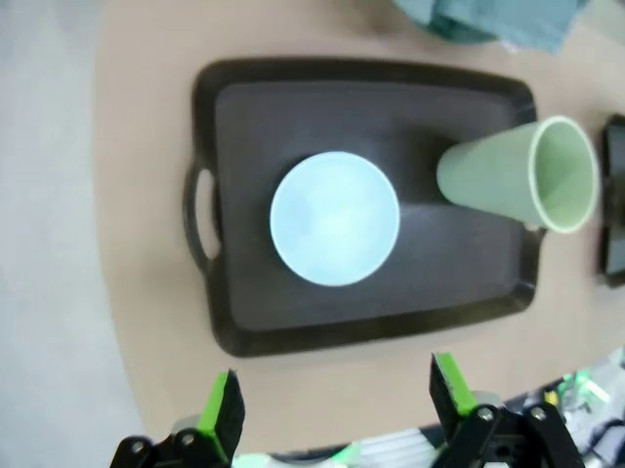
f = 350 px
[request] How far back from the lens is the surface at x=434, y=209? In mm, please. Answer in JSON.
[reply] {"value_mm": 398}
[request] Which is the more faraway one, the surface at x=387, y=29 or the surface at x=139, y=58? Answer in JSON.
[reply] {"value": "surface at x=387, y=29"}
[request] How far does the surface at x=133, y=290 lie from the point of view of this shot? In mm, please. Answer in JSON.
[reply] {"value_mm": 323}
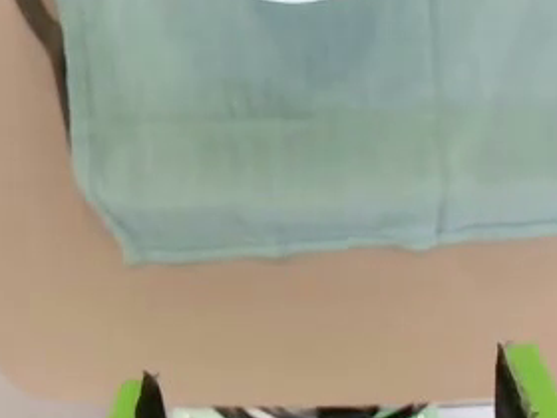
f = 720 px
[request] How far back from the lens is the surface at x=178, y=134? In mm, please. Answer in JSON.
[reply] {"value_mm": 366}
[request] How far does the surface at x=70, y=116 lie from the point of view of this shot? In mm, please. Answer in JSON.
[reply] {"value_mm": 363}
